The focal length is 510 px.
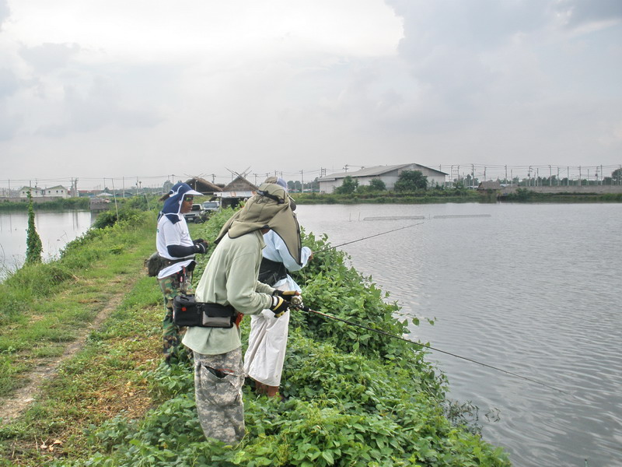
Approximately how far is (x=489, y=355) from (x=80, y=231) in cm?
3488

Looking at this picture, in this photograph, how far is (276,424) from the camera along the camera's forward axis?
154 inches

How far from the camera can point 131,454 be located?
3662 millimetres

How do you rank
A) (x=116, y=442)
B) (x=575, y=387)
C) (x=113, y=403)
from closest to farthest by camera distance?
(x=116, y=442) < (x=113, y=403) < (x=575, y=387)

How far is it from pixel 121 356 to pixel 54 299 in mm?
4186

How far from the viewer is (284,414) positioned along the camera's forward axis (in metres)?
4.18

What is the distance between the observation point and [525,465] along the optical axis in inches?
233

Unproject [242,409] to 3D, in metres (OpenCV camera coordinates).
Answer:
(-0.50, 1.27, 3.71)

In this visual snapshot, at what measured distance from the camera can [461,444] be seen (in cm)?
436

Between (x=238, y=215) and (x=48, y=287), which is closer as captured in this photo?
(x=238, y=215)

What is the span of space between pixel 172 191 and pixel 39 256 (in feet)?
44.3

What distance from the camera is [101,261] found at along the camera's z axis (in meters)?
14.9

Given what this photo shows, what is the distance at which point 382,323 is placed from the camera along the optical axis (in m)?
7.04

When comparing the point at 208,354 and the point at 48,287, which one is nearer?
the point at 208,354

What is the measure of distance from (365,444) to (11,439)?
2.98 metres

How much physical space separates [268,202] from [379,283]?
11664mm

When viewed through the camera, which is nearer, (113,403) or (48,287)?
(113,403)

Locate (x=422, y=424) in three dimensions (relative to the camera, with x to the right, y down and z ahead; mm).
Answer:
(941, 1610, 4336)

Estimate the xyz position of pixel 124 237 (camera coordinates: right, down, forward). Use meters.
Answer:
(-7.29, 0.17, 20.12)

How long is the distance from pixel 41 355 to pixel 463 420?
545 centimetres

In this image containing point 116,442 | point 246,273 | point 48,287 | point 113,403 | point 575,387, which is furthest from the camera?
point 48,287

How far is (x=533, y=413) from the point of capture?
7.11 meters

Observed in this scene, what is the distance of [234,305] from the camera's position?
3.50 meters
